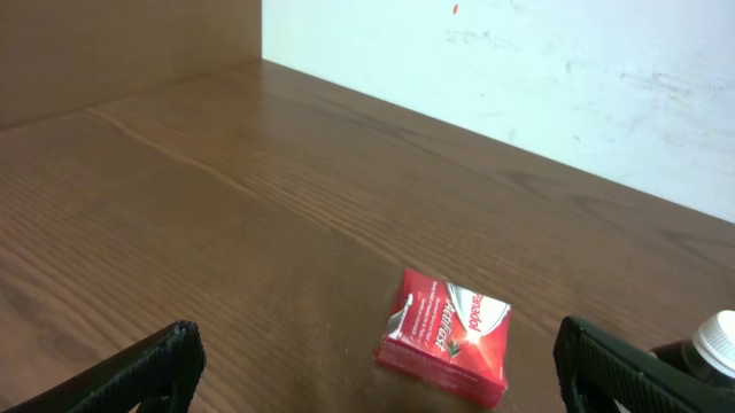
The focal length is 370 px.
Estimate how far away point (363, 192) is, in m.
0.425
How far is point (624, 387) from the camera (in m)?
0.071
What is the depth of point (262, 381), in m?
0.240
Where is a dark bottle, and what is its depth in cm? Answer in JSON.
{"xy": [703, 355], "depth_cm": 19.2}
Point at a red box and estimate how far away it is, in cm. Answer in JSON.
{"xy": [445, 337], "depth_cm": 24.8}
